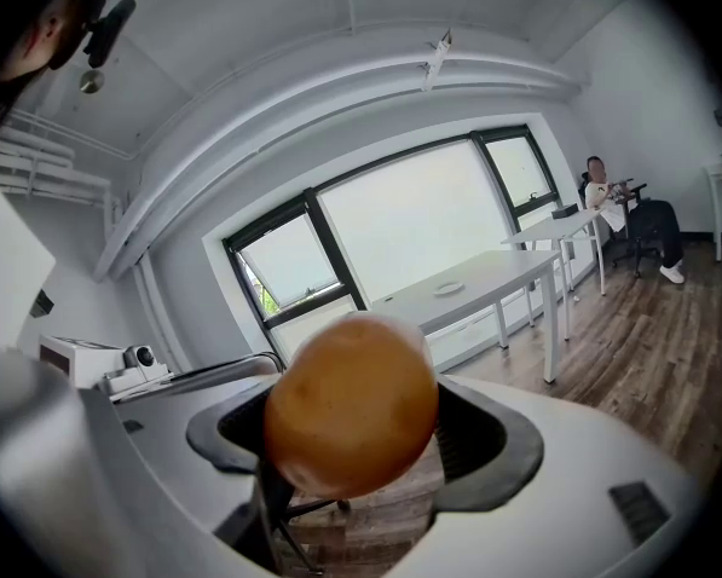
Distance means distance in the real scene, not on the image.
what is distance between point (281, 201) and point (434, 211)
Answer: 1.31 meters
Depth of point (325, 386) from the viewer?
Answer: 0.07 meters
Depth-wise, which is further back, point (477, 371) or point (440, 221)?
Answer: point (440, 221)
Give me the range from the camera to point (419, 168).
Answer: 1.41 meters
What depth would a depth sensor at the camera report for point (281, 201)?
Answer: 1.33 meters
What is the Euclidean distance between point (440, 221) and point (477, 371)?
Answer: 1.25 meters
What is the true 3D distance from point (419, 168) to point (325, 386)?
Answer: 1.82 meters
